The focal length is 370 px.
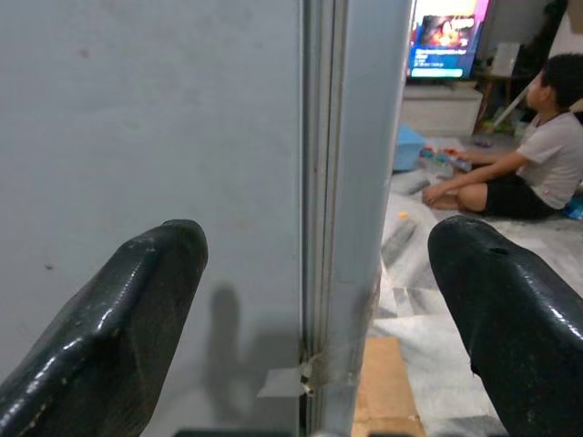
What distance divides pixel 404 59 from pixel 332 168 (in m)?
0.054

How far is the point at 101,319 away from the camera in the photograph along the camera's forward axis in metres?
0.060

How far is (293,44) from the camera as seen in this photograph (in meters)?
0.142

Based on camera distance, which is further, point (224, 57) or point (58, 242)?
point (58, 242)

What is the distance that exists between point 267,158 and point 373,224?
0.062 meters

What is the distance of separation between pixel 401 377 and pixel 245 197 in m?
0.956

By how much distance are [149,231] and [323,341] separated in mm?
178

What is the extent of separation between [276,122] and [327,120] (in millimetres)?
22

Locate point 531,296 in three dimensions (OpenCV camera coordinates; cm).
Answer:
(4.2, 1.4, 6.5)

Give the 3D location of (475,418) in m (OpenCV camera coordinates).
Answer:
(0.442, 0.486, 0.894)

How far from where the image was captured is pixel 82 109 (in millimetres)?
155

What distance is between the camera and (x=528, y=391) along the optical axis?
64mm

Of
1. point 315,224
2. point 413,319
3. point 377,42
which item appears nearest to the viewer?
point 377,42

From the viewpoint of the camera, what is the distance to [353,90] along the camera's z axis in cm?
14.9

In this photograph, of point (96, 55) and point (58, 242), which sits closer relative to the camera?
point (96, 55)

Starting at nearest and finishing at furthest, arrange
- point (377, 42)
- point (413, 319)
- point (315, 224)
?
1. point (377, 42)
2. point (315, 224)
3. point (413, 319)

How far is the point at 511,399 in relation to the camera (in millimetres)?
69

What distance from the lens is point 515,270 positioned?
7.0 cm

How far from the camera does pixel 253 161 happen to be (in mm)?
169

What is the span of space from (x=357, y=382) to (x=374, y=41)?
0.220m

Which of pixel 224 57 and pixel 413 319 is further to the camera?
pixel 413 319

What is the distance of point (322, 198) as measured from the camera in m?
0.178

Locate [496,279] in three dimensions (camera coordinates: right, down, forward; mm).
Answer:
(40, 12, 72)
